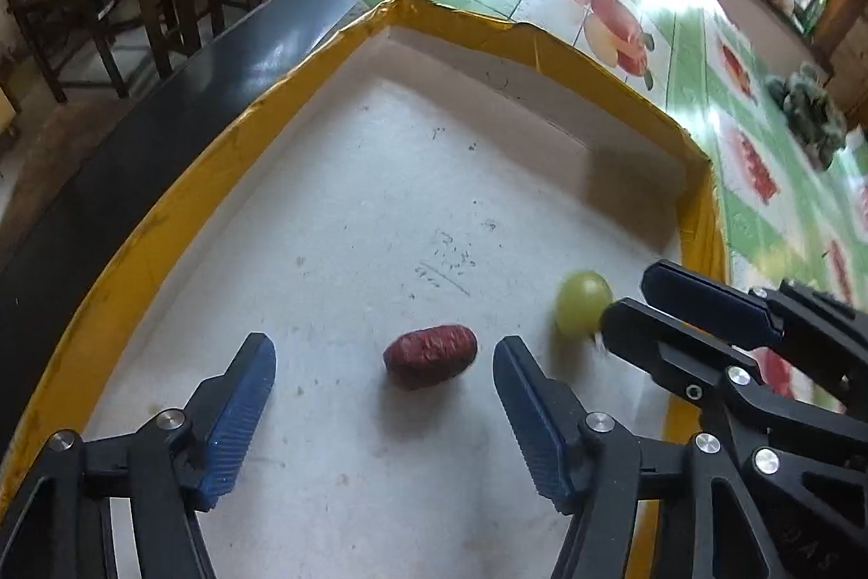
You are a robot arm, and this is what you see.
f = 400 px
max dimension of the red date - 3 cm
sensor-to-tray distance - 10 cm
